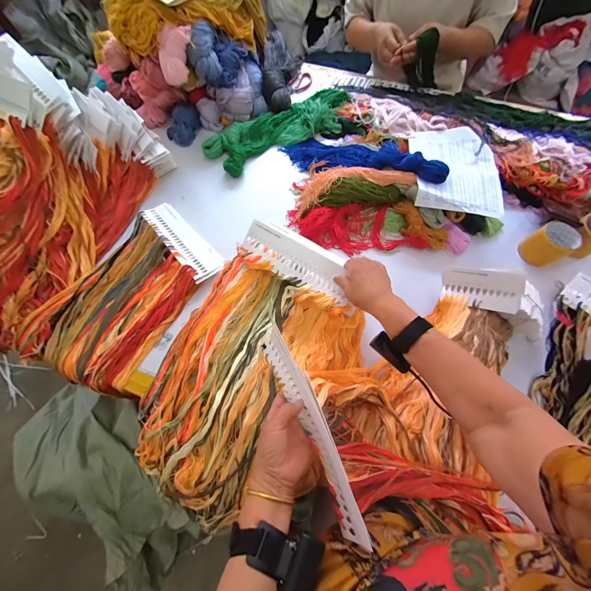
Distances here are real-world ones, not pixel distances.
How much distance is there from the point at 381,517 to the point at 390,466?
0.279 feet

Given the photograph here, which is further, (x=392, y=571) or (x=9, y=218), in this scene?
(x=9, y=218)

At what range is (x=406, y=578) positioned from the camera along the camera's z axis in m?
0.213

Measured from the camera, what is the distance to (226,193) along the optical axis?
2.568 ft

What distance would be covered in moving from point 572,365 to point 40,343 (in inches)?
45.83

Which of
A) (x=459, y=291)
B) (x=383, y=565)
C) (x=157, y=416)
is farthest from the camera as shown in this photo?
(x=459, y=291)

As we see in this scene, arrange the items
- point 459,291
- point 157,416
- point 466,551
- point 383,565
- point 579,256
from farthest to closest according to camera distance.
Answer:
point 579,256 → point 459,291 → point 157,416 → point 383,565 → point 466,551

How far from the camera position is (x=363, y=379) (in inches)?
20.61

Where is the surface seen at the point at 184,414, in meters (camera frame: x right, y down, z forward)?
(-0.196, 0.209, 0.465)

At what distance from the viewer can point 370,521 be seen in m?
0.346

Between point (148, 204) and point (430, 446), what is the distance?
89.0 cm

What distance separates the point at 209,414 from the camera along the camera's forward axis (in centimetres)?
45.0

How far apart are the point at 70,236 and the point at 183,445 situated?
57.9 centimetres

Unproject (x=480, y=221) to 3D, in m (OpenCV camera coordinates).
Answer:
(0.485, -0.193, 0.695)

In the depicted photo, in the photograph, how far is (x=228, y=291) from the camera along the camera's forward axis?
53.7 centimetres

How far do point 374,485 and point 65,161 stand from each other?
91.5 centimetres

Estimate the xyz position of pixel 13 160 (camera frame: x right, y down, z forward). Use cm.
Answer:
(-59.9, -28.7, 56.4)

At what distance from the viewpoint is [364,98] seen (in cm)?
87.6

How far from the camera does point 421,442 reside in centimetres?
47.3

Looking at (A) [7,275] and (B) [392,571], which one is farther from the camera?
(A) [7,275]

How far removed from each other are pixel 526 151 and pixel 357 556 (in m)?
0.996

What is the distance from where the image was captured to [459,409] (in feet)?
1.106
